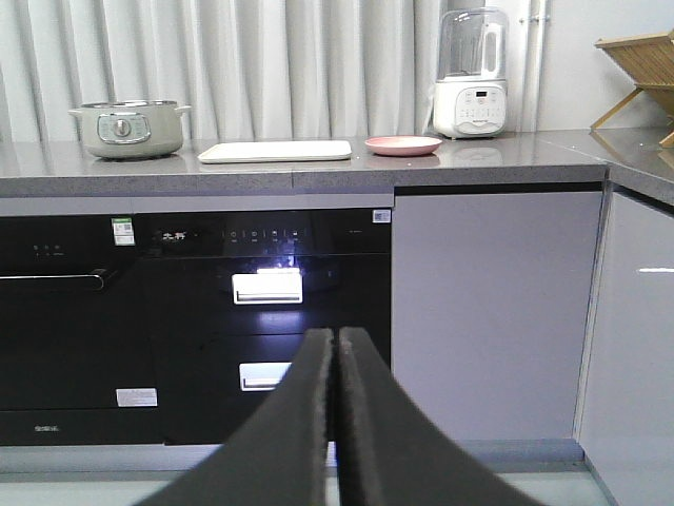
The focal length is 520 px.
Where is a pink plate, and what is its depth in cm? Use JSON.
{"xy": [417, 147], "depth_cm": 125.5}
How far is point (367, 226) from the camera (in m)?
1.18
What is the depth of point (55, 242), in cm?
119.6
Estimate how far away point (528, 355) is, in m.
1.28
